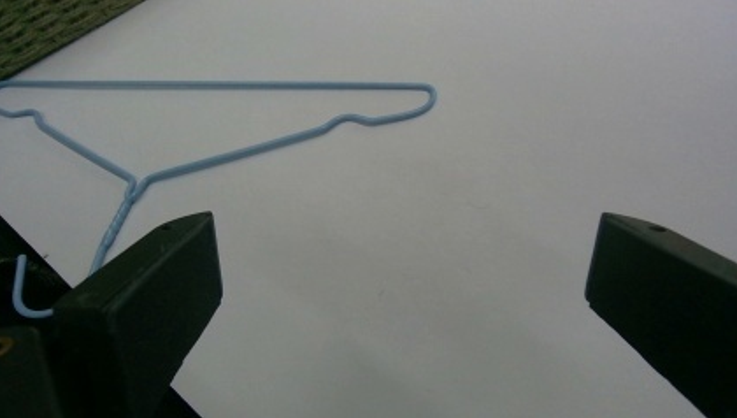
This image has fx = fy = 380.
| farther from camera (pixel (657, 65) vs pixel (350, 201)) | pixel (657, 65) |
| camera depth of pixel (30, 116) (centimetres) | 32 |
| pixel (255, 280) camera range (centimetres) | 22 |
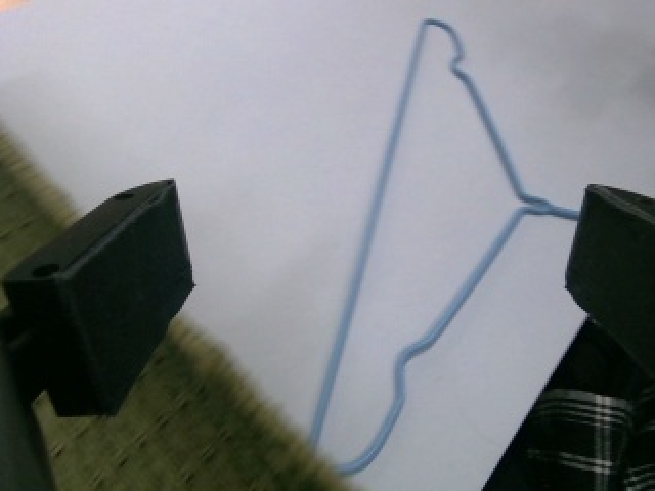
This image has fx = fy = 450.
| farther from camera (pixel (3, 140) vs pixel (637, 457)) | pixel (3, 140) |
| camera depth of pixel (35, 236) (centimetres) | 27 |
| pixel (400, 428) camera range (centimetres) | 22 |
